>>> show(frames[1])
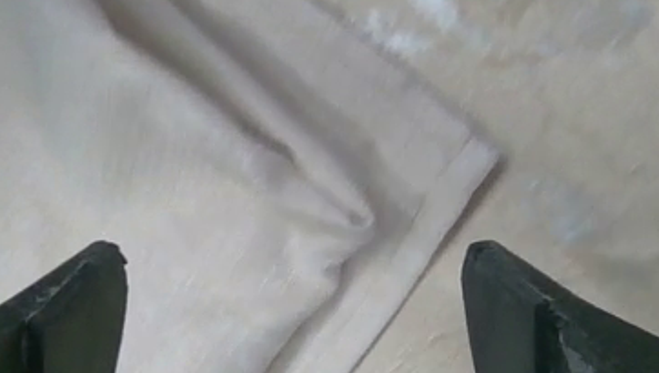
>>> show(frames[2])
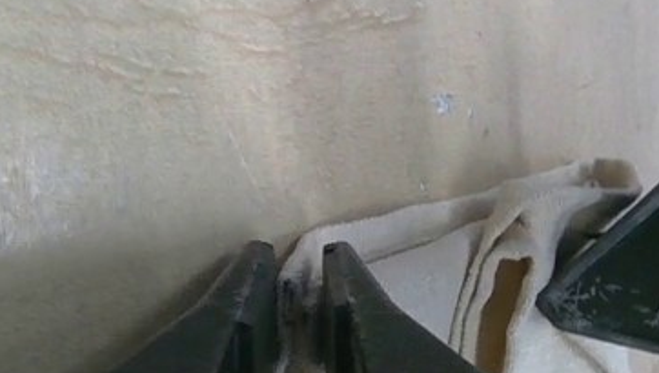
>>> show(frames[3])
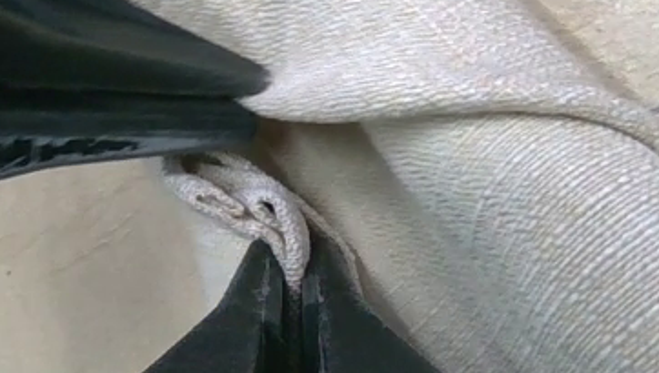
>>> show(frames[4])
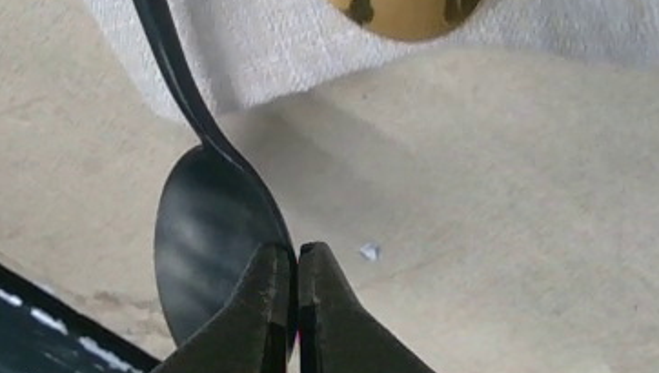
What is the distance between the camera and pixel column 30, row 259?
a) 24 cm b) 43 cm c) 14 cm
a
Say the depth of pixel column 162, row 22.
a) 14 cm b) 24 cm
a
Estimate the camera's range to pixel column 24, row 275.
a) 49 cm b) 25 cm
b
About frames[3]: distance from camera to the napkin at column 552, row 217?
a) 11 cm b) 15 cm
a
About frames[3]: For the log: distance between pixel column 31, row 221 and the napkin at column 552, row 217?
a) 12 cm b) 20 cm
b
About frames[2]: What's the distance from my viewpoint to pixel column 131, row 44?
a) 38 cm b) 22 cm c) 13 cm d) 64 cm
c
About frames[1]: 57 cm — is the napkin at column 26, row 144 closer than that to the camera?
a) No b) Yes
b
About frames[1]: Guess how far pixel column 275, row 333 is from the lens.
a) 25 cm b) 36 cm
a
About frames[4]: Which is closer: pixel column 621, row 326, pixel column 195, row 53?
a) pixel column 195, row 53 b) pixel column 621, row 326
a
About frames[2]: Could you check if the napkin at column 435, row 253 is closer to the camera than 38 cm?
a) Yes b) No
a
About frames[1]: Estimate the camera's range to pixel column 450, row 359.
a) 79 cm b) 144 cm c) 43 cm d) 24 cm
d
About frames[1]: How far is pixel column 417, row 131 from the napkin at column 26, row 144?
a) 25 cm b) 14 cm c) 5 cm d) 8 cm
b
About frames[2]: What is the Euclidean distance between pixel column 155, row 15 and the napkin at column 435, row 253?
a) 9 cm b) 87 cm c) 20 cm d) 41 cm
a
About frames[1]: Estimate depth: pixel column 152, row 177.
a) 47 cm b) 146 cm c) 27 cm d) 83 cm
c
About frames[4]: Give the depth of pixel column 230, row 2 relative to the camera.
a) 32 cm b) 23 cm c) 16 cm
c
